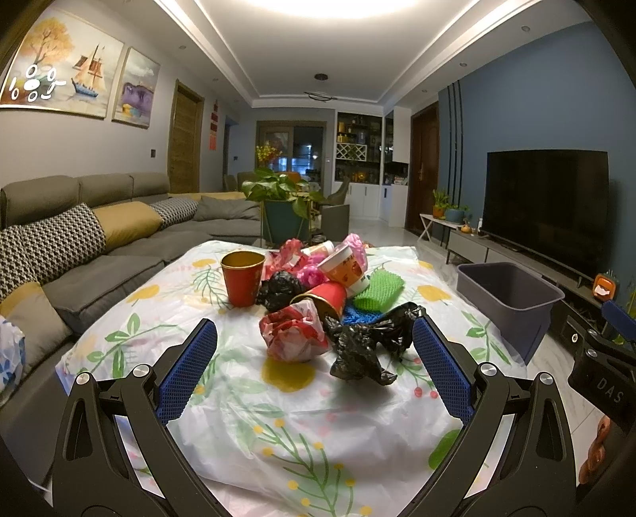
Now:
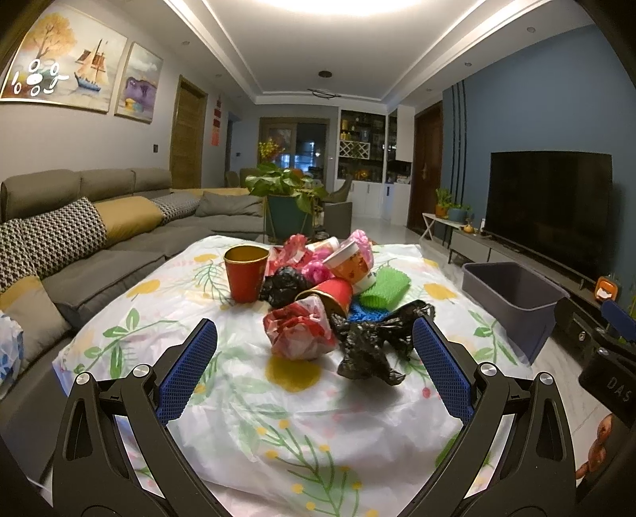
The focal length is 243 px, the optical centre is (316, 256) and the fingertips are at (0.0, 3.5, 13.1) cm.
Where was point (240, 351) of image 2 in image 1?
[237, 353]
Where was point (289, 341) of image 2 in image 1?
[283, 343]
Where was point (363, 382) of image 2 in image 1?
[356, 383]
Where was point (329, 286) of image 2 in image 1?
[323, 290]
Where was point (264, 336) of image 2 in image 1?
[261, 338]
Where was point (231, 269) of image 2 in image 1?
[228, 274]
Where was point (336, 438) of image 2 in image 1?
[330, 436]
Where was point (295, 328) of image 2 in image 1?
[289, 331]
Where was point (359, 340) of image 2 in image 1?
[351, 342]
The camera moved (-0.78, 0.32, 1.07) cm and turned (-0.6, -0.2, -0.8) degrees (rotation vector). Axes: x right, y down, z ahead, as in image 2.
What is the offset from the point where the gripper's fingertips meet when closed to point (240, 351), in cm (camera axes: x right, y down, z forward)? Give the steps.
Same point in image 1: (237, 353)
Lens distortion: small
Corrected for the turn = (237, 353) rotated by (0.6, 0.2, 0.8) degrees = (237, 349)
Disparity in x = 237 - 240 = -3 px, too small to triangulate
Depth by eye ~ 28.4 cm
Right of the camera ~ -9.7 cm
Down from the camera ~ 12.2 cm
Offset = (right, down, depth) - fingertips = (-9.7, 12.2, 28.4) - (0.0, 3.5, 13.1) = (-9.7, 8.7, 15.3) cm
Between the fingers? no
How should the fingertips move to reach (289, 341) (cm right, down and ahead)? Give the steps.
Same point in image 1: (283, 343)
Lens distortion: small
Corrected for the turn = (283, 343) rotated by (0.6, 0.2, 0.8) degrees = (283, 340)
Disparity in x = 283 - 289 = -6 px, too small to triangulate
Depth by eye ~ 26.9 cm
Right of the camera ~ -3.1 cm
Down from the camera ~ 9.8 cm
Offset = (right, down, depth) - fingertips = (-3.1, 9.8, 26.9) - (0.0, 3.5, 13.1) = (-3.1, 6.3, 13.8) cm
Between the fingers? no
